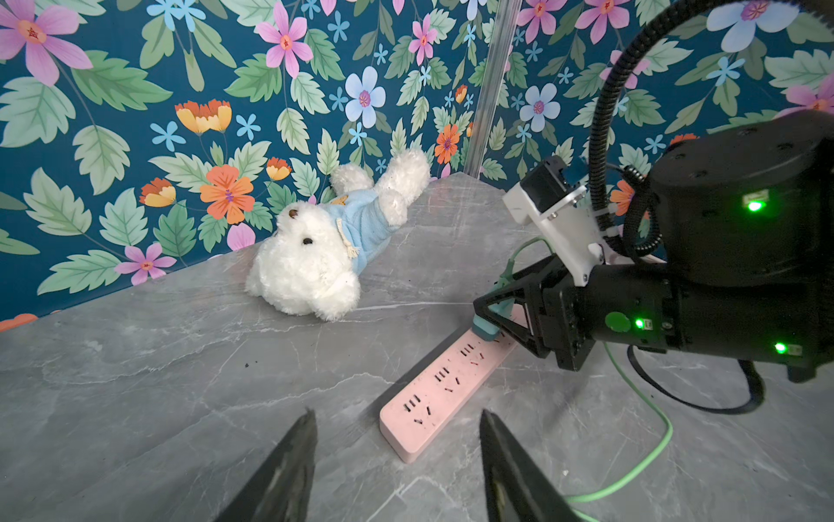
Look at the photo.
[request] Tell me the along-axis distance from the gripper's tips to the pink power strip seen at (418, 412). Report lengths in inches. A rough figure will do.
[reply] 4 inches
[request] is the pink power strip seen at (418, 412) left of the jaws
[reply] Nope
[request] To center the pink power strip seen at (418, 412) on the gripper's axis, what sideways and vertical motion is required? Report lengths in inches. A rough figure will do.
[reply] 1 inch to the right, then 6 inches down
